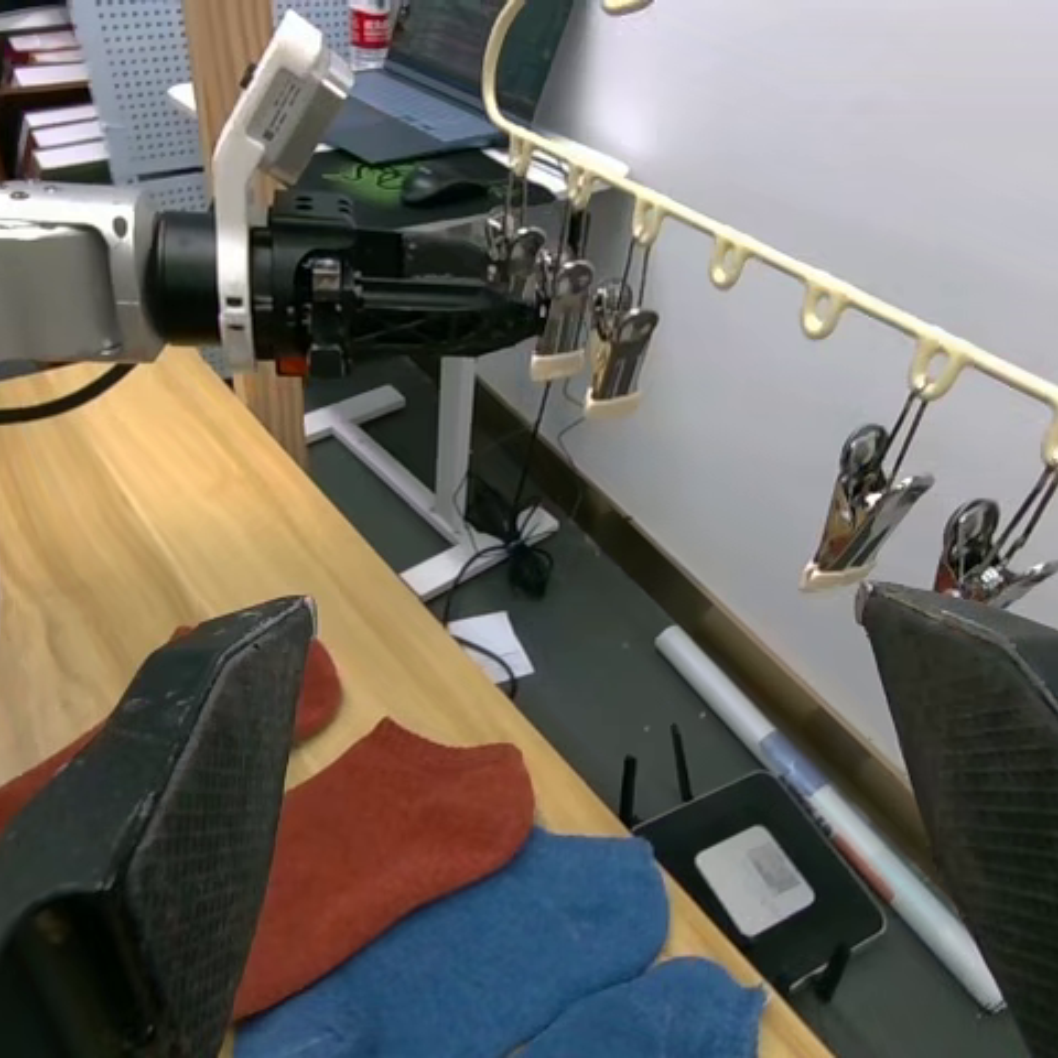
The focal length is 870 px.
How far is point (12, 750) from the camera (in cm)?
37.8
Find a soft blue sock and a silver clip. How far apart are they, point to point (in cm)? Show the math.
Soft blue sock: pixel (479, 968), depth ≈ 32.4 cm
Silver clip: pixel (860, 490), depth ≈ 23.3 cm
Difference in the image plane ≈ 20.6 cm
Depth difference = 32.4 − 23.3 = 9.1 cm
Total distance = √(difference in the image plane² + depth difference²) = √(20.6² + 9.1²) = 22.5 cm
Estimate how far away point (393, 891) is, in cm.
33.6
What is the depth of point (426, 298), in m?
0.293
